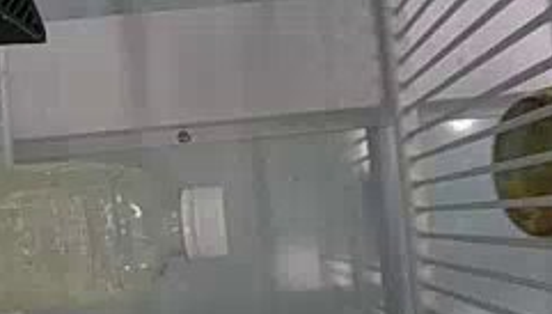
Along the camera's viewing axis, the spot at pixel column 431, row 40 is 36.5 centimetres out.
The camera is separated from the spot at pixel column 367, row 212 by 37.2 centimetres.
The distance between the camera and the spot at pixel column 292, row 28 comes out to 36.4 centimetres.
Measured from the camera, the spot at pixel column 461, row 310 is 34.1 centimetres away.
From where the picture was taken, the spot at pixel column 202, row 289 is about 35.3 centimetres away.
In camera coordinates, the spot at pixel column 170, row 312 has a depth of 34.8 centimetres.
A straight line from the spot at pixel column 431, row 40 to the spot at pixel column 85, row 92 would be 24.6 centimetres long.
